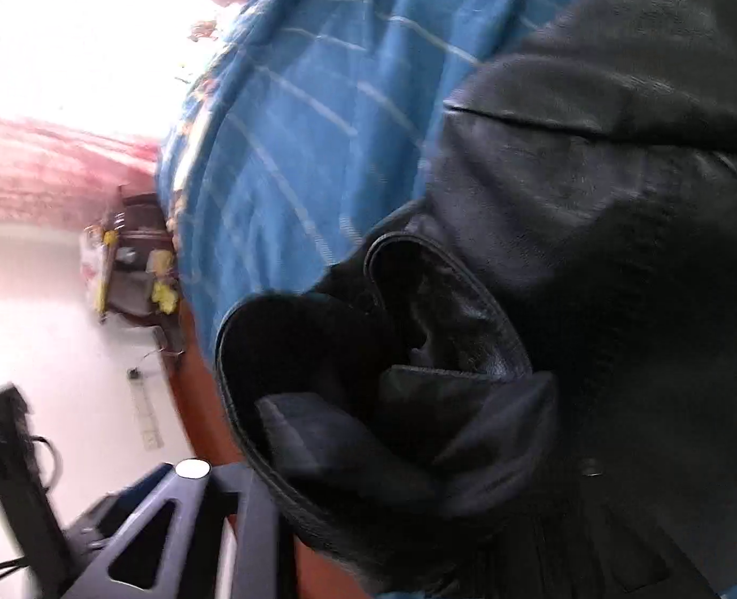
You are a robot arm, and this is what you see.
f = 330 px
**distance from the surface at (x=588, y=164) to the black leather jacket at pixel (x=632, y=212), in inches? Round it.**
1 in.

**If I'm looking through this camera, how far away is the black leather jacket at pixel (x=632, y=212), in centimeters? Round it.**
7 cm.

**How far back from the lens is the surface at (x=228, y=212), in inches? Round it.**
10 in.

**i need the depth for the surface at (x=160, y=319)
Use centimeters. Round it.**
168 cm.

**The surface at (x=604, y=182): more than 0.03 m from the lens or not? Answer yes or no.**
Yes.

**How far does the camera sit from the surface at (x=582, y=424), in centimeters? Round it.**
9 cm.

